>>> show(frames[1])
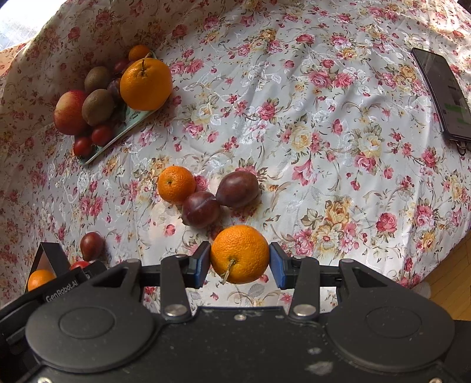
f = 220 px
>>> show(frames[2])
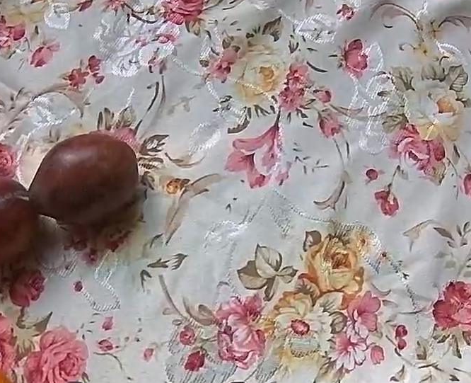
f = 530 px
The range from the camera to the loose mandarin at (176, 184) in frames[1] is 207 millimetres.
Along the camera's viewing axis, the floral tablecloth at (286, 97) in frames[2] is 220 millimetres out.
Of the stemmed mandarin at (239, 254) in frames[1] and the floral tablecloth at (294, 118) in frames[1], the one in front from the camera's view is the stemmed mandarin.
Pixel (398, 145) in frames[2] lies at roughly 216 millimetres from the camera.
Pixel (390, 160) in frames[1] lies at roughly 198 millimetres from the camera.
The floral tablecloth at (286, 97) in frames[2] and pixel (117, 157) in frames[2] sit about 77 millimetres from each other.
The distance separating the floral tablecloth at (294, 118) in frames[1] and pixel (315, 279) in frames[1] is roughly 188 millimetres.
